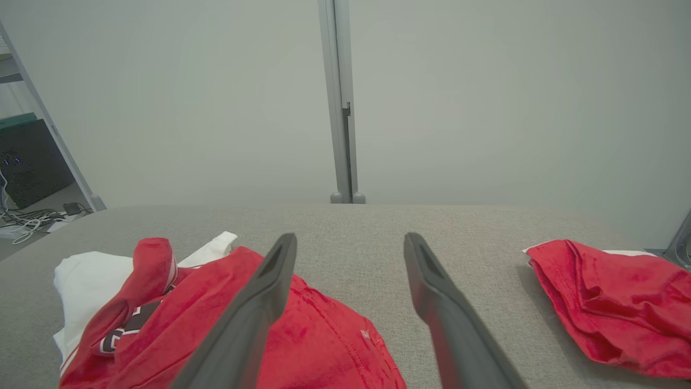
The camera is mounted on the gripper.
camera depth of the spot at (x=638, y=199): 68 cm
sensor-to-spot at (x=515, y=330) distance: 24 cm
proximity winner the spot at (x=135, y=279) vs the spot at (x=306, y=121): the spot at (x=135, y=279)
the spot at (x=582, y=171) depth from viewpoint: 67 cm
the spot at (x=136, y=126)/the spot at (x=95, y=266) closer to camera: the spot at (x=95, y=266)
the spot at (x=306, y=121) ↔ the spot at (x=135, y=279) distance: 59 cm
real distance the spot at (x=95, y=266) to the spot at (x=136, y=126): 76 cm
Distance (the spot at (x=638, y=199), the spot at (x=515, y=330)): 78 cm
